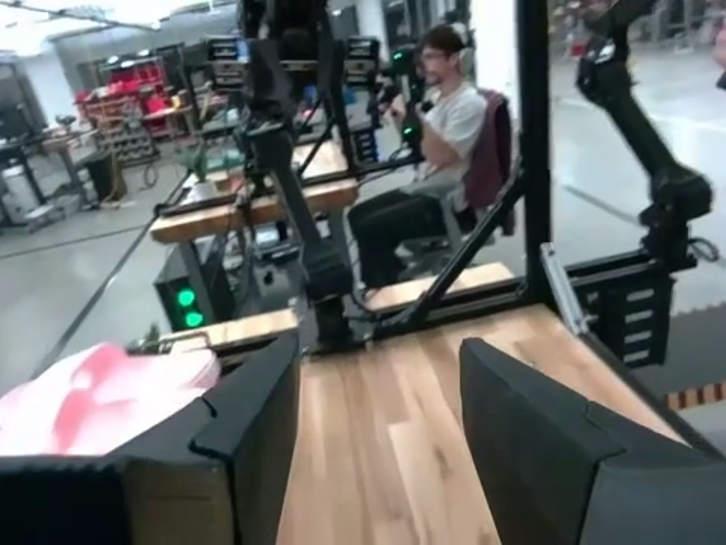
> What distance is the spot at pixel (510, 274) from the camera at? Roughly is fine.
That's 972 mm.
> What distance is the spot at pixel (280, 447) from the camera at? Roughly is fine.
That's 86 mm.
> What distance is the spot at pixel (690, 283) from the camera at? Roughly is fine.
That's 2514 mm.
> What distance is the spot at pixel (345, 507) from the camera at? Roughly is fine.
That's 553 mm.
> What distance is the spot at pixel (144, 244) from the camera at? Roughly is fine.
That's 4249 mm.
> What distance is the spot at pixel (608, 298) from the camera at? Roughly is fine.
That's 887 mm.
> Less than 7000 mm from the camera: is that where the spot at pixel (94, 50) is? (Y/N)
Y
